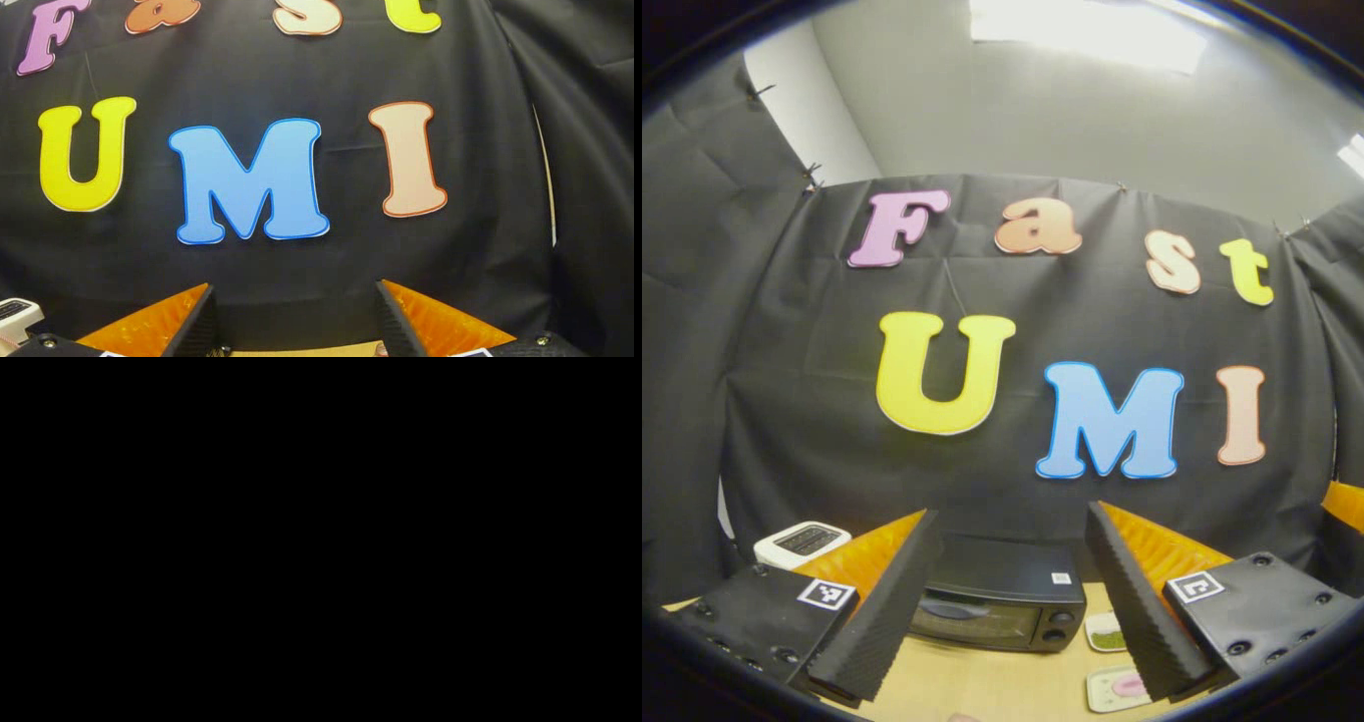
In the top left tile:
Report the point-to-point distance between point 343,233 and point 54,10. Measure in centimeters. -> 115.7 cm
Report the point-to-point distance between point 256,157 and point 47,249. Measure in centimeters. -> 64.7 cm
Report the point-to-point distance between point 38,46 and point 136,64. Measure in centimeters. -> 41.0 cm
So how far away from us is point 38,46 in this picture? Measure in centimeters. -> 56.9 cm
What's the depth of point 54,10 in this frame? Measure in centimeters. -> 58.5 cm
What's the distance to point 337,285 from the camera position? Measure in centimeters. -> 65.9 cm
